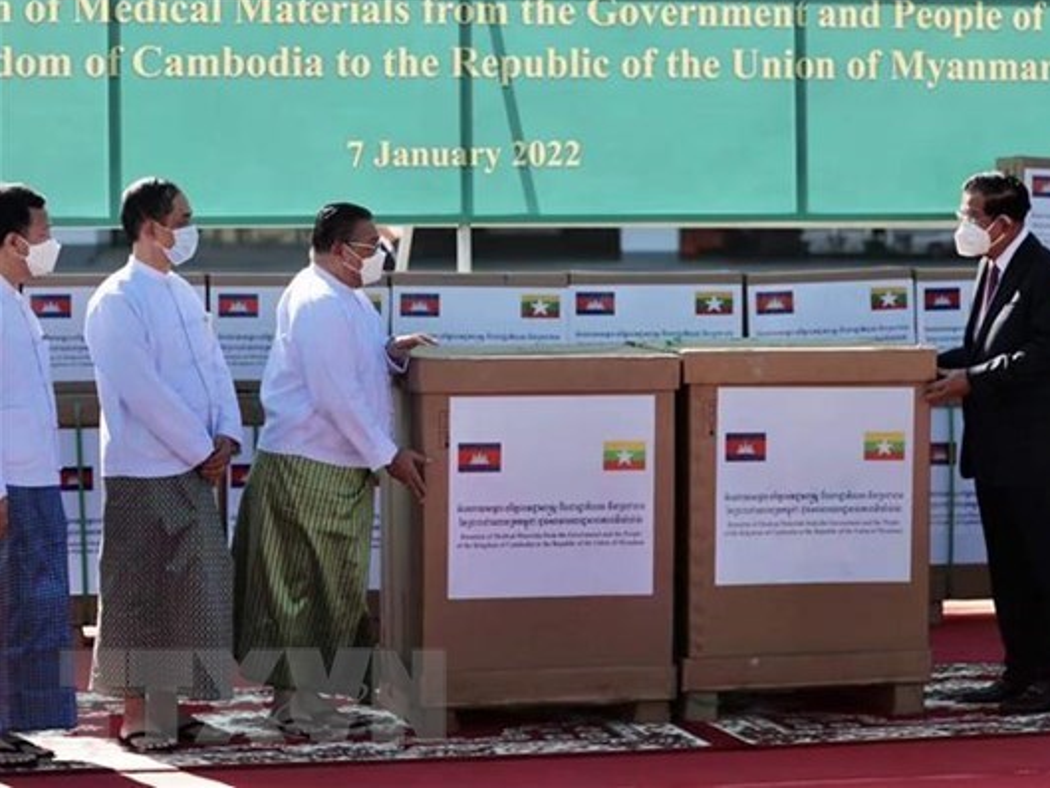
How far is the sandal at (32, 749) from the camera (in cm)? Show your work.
Edges: (3, 736), (52, 759)
Real span ≈ 17.6 cm
Apparent span = sqrt((52 - 3)^2 + (759 - 736)^2) = 54 px
Focal length ≈ 3900 px
Depth = focal length * real span / apparent span = 3900 * 17.6 / 54 = 1271.1 cm
